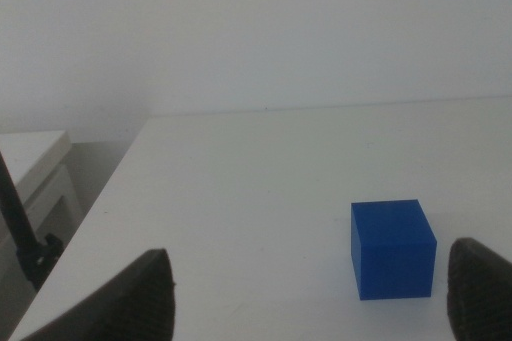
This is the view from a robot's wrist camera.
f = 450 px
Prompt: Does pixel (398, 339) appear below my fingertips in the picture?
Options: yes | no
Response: yes

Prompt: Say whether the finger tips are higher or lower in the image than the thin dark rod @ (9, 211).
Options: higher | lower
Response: lower

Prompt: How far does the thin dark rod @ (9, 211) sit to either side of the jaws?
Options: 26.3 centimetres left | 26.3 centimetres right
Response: 26.3 centimetres left

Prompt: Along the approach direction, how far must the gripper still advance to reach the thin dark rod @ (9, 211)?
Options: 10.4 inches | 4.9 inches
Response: 10.4 inches

